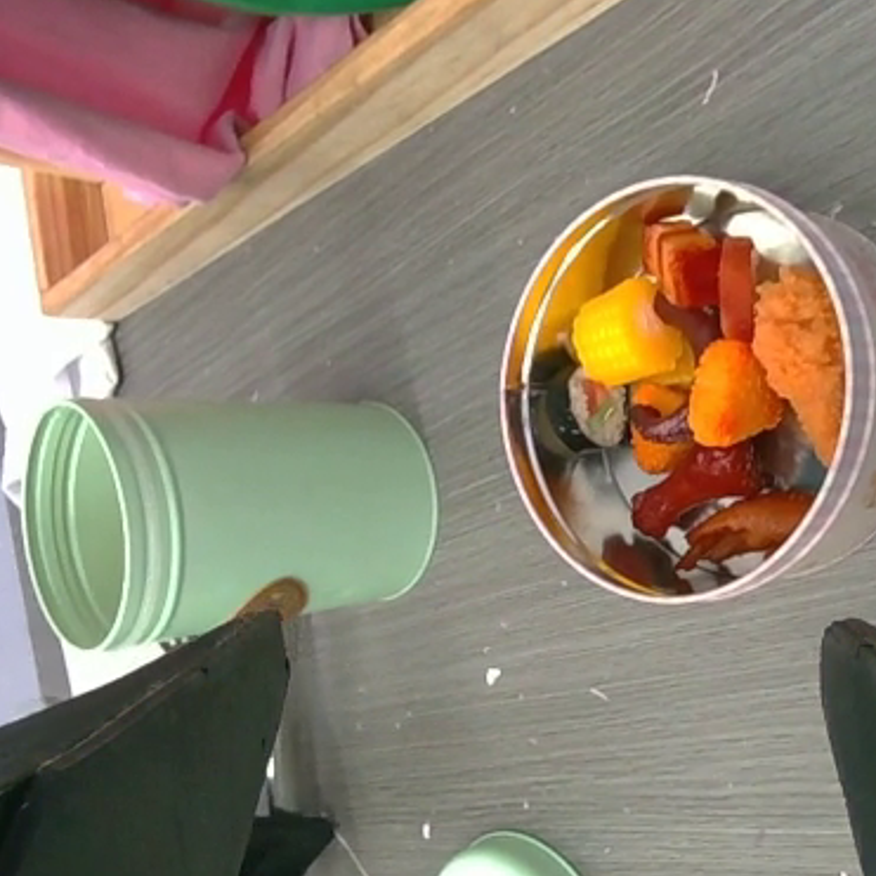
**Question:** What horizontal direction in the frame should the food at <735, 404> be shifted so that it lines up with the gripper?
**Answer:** left

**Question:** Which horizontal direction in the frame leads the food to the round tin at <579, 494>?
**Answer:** left

